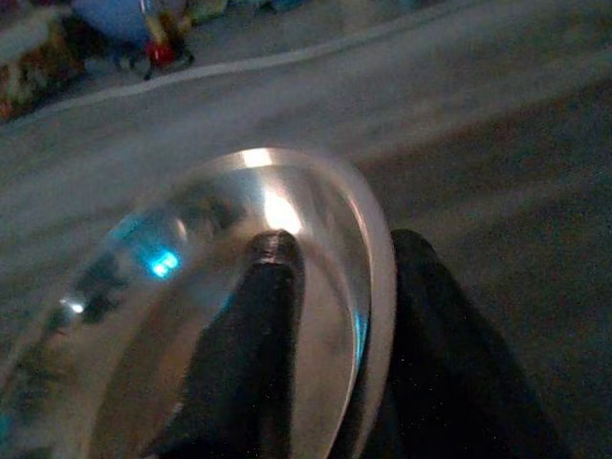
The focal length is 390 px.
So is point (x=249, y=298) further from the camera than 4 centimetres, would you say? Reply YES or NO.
YES.
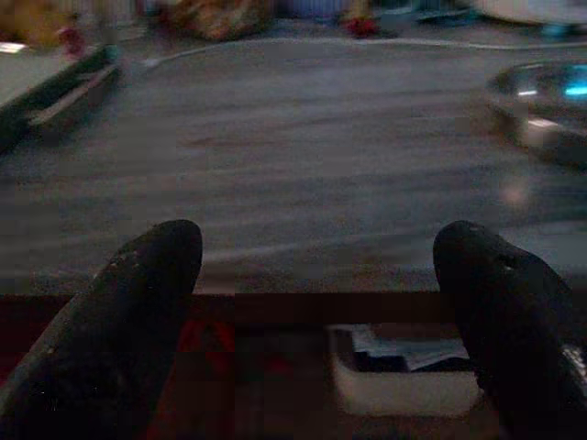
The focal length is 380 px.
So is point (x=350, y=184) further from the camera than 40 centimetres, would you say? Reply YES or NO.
NO.
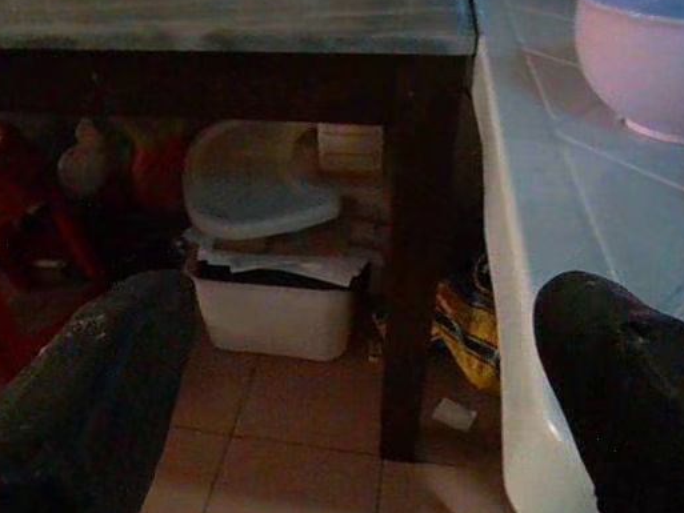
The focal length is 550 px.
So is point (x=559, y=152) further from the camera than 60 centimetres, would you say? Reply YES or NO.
NO.
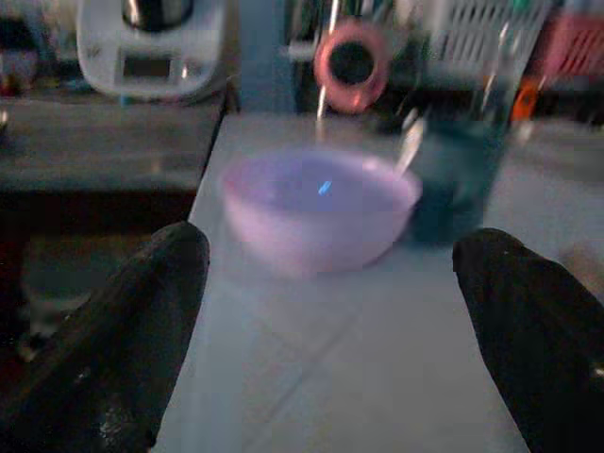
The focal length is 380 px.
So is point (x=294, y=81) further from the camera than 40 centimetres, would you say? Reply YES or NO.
YES.
